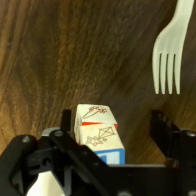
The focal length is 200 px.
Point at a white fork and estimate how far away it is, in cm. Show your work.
Position in the image: (170, 52)
Endpoints: (154, 43), (183, 48)
Span in pixels = √((183 − 154)² + (48 − 43)²) = 29 px
Physical span ≈ 2.5 cm
Depth = focal length × physical span ÷ span in pixels = 200 × 2.5 ÷ 29 = 17.2 cm
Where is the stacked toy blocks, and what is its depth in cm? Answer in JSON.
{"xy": [101, 133], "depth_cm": 15.1}
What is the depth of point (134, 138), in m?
0.209
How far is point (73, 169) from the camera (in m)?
0.094
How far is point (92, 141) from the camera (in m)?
0.144
